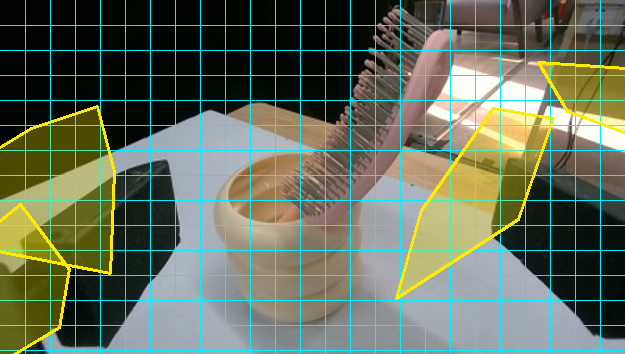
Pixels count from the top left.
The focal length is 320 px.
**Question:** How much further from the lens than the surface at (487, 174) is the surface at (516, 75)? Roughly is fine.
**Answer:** My estimate is 203 cm.

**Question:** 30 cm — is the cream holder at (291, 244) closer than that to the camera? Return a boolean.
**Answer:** True

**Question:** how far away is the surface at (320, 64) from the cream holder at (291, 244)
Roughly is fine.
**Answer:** roughly 133 cm

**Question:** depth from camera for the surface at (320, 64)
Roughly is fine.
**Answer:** It's roughly 140 cm from the lens.

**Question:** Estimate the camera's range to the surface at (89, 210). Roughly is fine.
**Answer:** It's roughly 6 cm from the lens.

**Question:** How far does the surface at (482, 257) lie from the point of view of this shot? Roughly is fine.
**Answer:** Roughly 28 cm from the viewpoint.

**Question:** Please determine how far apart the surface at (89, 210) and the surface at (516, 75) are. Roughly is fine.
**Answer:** My estimate is 296 cm.

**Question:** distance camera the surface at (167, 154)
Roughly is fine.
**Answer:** The surface at (167, 154) sits about 47 cm away.

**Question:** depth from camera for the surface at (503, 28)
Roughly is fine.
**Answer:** Roughly 284 cm from the viewpoint.

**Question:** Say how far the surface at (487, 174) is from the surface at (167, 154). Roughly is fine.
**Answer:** That's roughly 43 cm.

